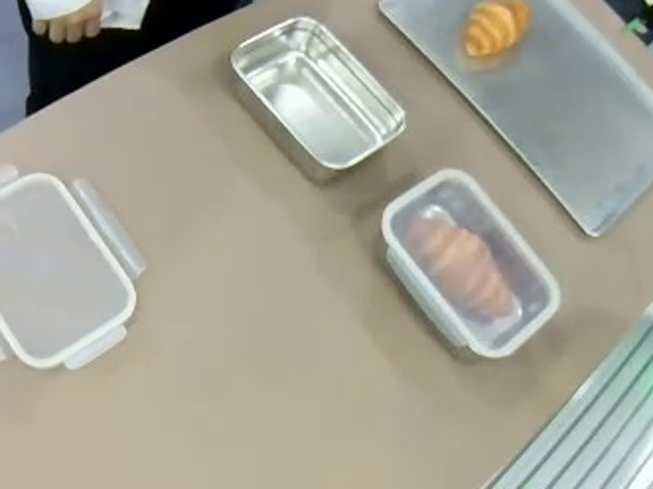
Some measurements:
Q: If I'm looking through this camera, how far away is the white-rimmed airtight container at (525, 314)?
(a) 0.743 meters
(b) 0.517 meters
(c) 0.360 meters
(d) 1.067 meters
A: a
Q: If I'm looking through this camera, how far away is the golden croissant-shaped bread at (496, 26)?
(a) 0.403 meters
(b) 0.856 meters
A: b
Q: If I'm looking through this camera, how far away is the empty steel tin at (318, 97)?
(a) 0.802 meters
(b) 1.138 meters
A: a
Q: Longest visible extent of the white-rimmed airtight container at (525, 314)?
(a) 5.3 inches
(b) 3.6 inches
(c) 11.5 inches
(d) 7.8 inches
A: d
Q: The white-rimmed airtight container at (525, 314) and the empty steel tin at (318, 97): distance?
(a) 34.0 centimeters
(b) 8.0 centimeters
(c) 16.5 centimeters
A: a
